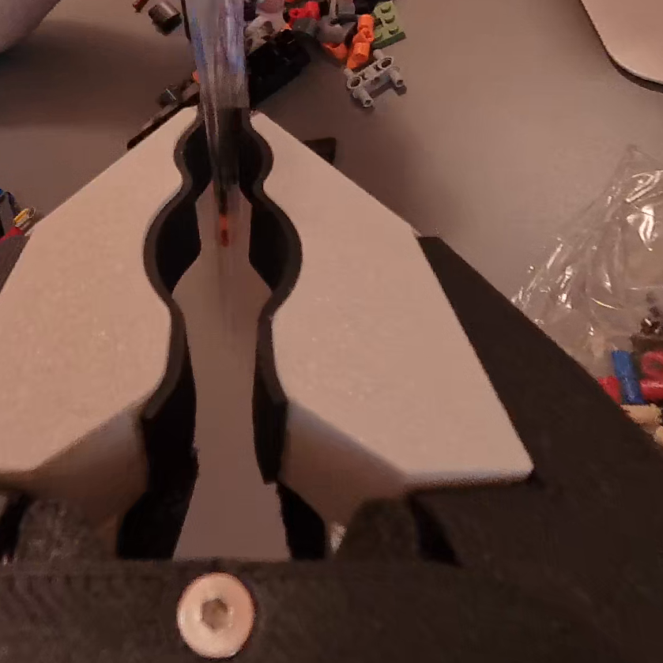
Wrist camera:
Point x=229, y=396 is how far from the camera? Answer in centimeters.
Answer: Depth: 25.5 cm.
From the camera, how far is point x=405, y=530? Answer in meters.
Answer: It's roughly 0.067 m from the lens.
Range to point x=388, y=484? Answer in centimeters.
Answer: 7.1 cm from the camera.
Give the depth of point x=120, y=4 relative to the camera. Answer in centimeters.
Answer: It's about 38.9 cm away.
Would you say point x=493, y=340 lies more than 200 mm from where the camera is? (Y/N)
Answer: N.
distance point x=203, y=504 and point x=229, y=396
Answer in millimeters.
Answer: Approximately 38 mm.
